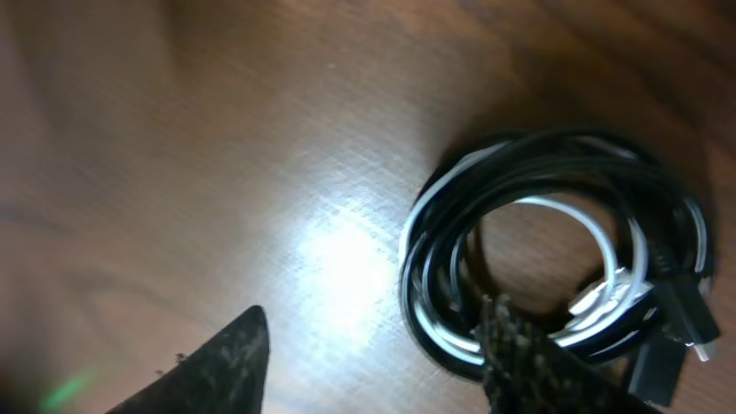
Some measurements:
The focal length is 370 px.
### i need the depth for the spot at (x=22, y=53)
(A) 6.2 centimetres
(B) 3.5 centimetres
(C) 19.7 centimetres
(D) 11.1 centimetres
C

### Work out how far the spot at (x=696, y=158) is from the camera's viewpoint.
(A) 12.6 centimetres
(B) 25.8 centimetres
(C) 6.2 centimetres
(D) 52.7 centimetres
A

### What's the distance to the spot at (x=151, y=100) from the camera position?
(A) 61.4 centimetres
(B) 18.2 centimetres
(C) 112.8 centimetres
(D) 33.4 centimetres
B

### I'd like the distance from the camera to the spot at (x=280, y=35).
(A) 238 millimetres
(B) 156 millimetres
B

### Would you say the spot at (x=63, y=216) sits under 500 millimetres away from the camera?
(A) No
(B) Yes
B

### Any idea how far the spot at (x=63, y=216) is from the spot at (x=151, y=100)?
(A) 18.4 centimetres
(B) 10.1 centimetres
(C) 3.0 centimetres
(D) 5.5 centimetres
B

